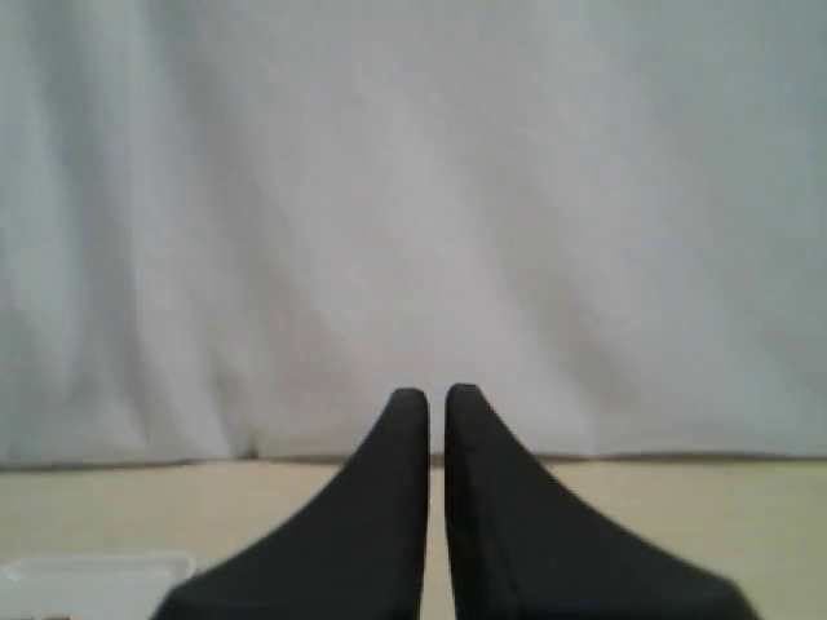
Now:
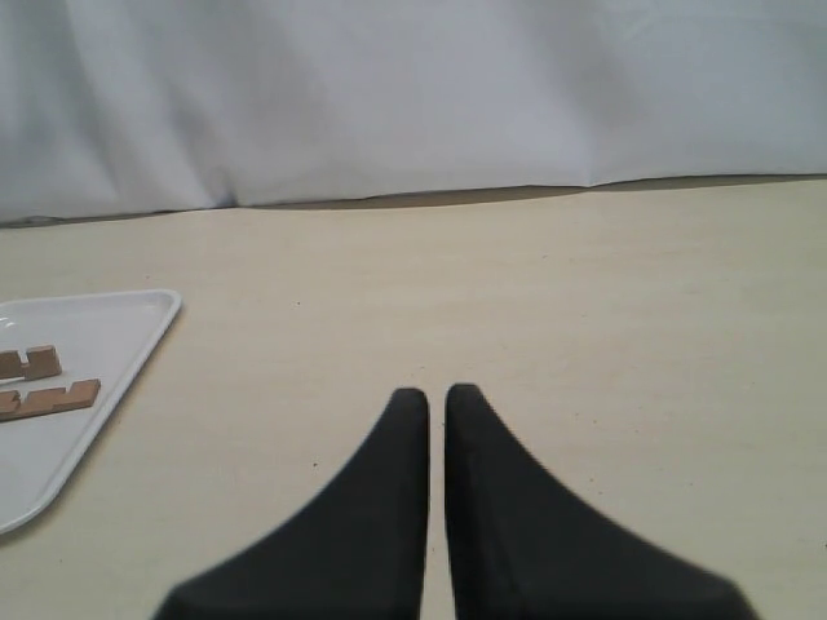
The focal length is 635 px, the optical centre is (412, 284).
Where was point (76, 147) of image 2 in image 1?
[117, 400]
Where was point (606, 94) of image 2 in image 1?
[601, 374]
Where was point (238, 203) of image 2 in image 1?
[258, 455]
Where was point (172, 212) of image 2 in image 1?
[195, 462]
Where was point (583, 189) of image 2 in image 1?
[587, 459]
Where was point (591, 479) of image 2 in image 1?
out of view
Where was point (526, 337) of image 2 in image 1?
out of view
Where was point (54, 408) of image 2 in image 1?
out of view
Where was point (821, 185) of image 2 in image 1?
[811, 466]
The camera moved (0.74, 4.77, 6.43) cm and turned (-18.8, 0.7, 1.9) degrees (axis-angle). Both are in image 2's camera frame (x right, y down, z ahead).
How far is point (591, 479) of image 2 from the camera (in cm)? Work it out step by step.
Same point in image 1: out of view, so can't triangulate
Estimated depth ≈ 35.3 cm
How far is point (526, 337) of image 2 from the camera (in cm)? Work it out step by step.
Same point in image 1: out of view, so can't triangulate
Estimated depth ≈ 47.2 cm
